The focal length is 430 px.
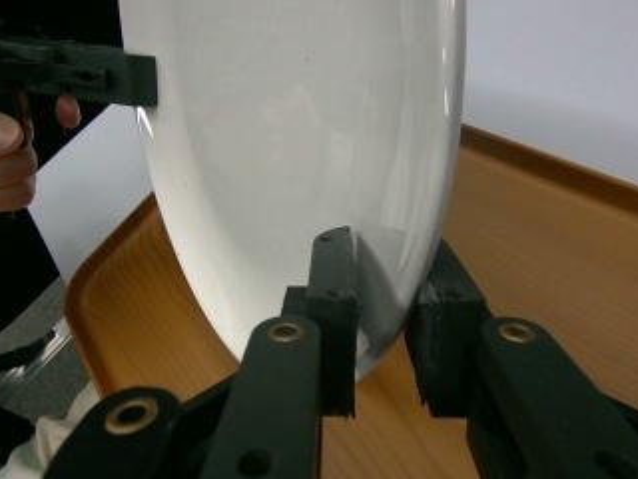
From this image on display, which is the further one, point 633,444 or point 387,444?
point 387,444

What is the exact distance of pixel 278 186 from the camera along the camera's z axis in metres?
0.169

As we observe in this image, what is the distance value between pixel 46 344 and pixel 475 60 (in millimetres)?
1661

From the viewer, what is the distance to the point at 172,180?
8.60 inches

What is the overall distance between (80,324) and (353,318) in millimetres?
315

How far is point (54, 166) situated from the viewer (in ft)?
1.668

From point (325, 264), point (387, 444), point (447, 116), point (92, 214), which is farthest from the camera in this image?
point (92, 214)

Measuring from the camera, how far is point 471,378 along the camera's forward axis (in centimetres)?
7.5

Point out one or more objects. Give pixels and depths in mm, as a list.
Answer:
- plate (306, 150): 148 mm
- tray (595, 270): 191 mm

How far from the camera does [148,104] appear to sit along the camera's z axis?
0.218m

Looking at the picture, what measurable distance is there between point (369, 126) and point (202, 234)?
0.126 m

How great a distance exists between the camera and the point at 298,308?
0.086 meters

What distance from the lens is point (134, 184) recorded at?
41.2 cm

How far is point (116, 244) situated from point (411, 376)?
10.52 inches

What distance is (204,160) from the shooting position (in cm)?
20.5

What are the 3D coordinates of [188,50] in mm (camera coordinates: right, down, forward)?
(-59, -86, 199)

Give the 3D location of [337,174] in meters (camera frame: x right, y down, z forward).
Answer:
(0.006, -0.019, 0.127)

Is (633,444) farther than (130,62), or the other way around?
(130,62)
